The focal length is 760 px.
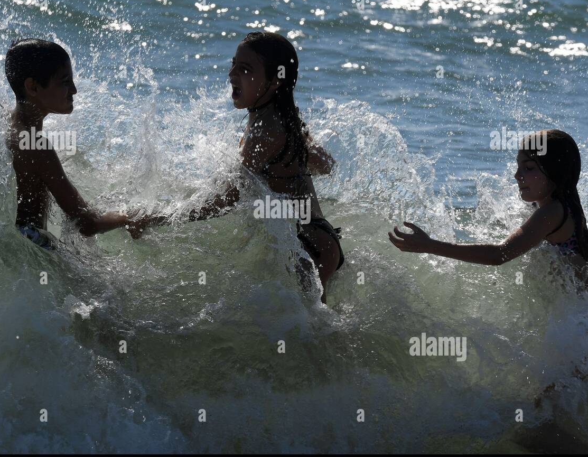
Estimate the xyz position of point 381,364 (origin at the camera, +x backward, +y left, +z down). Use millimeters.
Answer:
(-4213, -485, 753)

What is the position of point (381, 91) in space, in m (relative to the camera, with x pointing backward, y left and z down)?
(-9.27, -1.06, -1.66)

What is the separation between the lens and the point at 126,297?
423 cm

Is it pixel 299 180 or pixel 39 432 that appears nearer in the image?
pixel 39 432

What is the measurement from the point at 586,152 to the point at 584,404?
368 centimetres

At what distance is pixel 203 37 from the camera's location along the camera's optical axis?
402 inches

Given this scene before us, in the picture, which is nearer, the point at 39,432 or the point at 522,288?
the point at 39,432

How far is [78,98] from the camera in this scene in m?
5.49

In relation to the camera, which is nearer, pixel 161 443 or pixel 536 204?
pixel 161 443

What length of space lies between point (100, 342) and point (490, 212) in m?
2.58

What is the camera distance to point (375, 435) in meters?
3.95

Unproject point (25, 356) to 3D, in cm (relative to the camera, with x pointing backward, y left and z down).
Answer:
(-390, 138, 66)

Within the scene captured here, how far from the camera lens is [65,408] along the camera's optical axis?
3.75 meters

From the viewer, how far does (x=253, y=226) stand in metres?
4.34

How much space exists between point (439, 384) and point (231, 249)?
1.40 meters

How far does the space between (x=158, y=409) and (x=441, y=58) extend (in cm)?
797

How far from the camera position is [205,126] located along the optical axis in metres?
5.44

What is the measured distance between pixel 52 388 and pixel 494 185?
10.6ft

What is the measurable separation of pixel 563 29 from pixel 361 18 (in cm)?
316

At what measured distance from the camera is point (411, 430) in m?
4.00

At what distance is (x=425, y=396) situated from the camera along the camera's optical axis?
4122mm
